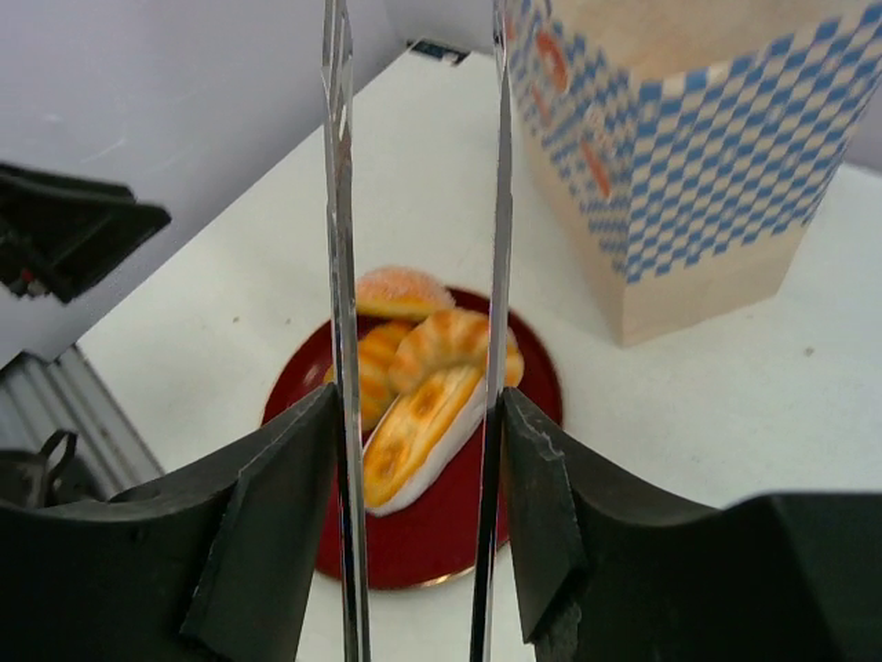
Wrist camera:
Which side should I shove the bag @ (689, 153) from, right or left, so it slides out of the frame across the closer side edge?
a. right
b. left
b
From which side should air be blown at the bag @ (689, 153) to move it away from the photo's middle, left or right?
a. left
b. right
a
